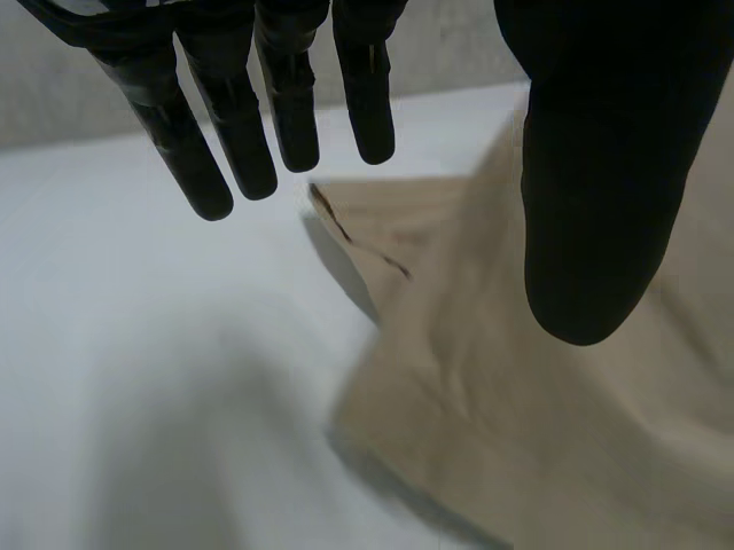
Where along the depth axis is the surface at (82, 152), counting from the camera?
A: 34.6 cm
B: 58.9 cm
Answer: B
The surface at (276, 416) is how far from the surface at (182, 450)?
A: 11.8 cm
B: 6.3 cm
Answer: B
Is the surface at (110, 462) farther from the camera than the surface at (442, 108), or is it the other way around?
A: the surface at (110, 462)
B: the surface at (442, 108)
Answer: B
